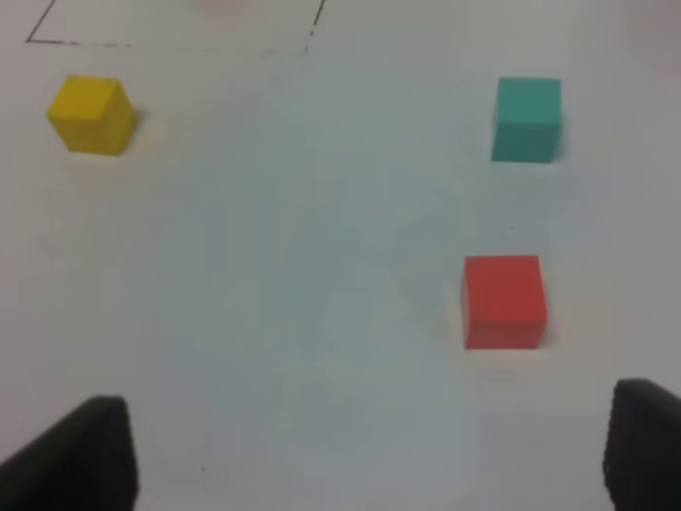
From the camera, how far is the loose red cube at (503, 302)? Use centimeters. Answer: It's 35.3 centimeters away.
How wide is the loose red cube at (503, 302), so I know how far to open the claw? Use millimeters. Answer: 42 millimeters
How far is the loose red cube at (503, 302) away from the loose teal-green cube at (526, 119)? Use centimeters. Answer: Best guess: 13.9 centimeters.
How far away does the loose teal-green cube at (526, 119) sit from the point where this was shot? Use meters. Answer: Approximately 0.425 meters.
